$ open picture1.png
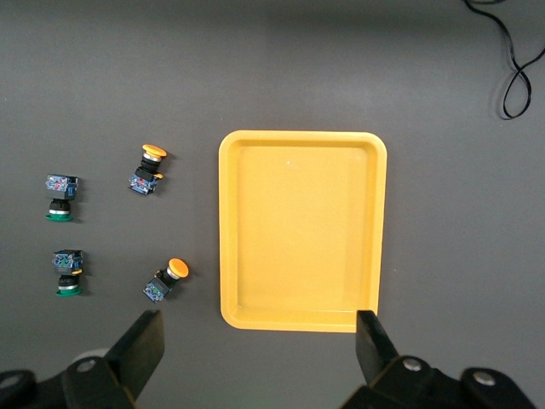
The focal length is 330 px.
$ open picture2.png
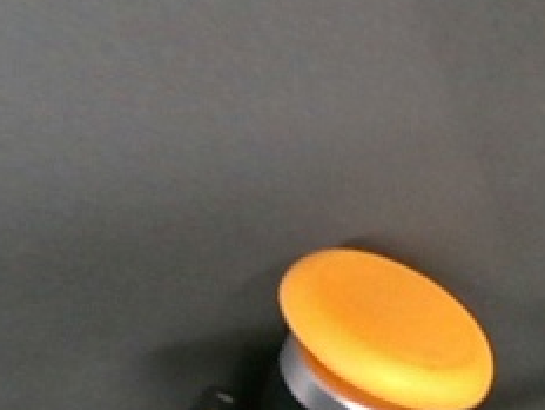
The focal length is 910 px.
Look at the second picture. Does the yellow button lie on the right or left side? right
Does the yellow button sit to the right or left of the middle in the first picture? left
